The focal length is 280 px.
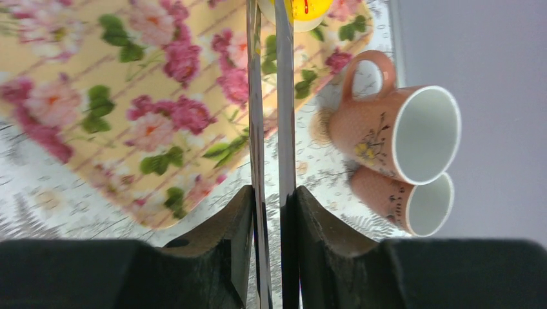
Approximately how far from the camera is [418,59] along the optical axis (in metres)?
0.377

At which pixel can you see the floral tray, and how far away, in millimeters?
(129, 96), 212 millimeters

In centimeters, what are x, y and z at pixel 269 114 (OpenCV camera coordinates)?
(-0.6, -4.0, 26.4)

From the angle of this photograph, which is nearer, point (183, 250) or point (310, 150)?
point (183, 250)

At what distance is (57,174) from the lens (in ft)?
0.669

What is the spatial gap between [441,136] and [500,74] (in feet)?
0.439

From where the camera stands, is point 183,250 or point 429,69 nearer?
point 183,250

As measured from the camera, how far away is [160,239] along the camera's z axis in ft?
0.804

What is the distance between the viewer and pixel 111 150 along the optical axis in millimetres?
214

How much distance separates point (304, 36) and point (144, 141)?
174 mm

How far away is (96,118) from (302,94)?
174 millimetres

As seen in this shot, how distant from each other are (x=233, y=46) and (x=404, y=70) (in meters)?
0.263

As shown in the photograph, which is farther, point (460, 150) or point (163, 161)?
point (460, 150)

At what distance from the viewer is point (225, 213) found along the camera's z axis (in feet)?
0.337

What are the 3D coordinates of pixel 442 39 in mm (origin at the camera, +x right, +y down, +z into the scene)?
(204, -146, 340)

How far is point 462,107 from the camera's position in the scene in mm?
348

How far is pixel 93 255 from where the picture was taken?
0.109 ft

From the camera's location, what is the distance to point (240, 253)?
9.2 cm
